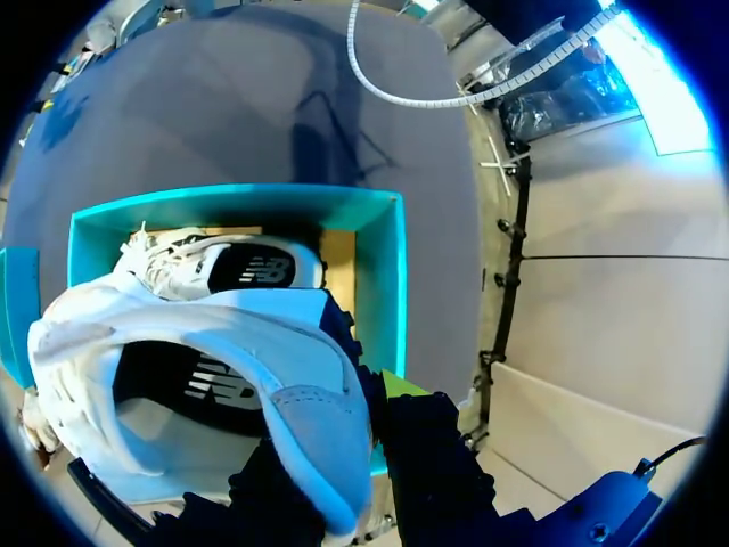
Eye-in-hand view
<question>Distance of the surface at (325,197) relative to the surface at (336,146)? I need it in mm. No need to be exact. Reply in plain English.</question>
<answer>Looks like 183 mm.</answer>
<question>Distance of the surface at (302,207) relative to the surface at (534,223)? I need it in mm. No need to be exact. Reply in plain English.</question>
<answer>Looks like 1616 mm.</answer>
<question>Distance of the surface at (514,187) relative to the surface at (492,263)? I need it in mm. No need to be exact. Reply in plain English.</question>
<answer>Looks like 663 mm.</answer>
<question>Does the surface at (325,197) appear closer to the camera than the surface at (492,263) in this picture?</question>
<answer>yes</answer>
